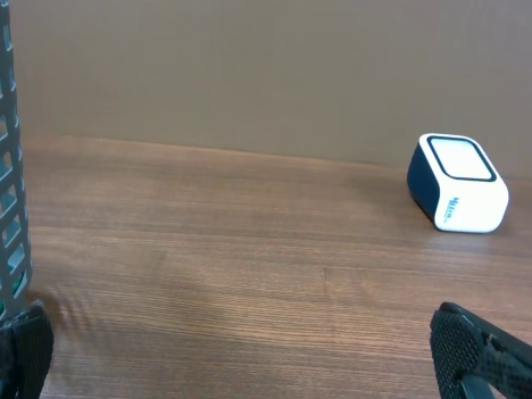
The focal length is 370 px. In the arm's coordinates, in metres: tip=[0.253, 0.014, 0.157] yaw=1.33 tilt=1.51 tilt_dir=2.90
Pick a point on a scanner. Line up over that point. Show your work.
Scanner: at (457, 184)
Going straight down, the gripper lands: below the picture
Gap right in the picture ≈ 0.270 m
Gap up in the picture ≈ 0.327 m
Picture right, in the arm's axes = (cos(yaw), sin(yaw)) = (cos(1.33), sin(1.33)) = (0.238, 0.971)
Picture up, in the arm's axes = (-sin(yaw), cos(yaw)) = (-0.971, 0.238)
Move = gap right × picture right + gap up × picture up = 0.270 × (0.238, 0.971) + 0.327 × (-0.971, 0.238) = (-0.253, 0.340) m
Goal = tip + move = (0.253, 0.014) + (-0.253, 0.340) = (0.000, 0.354) m
Distance to move = √((-0.253)² + 0.340²) = 0.424 m
Lined up before the move (within 0.02 m)? 0.424 ≥ 0.02, so no
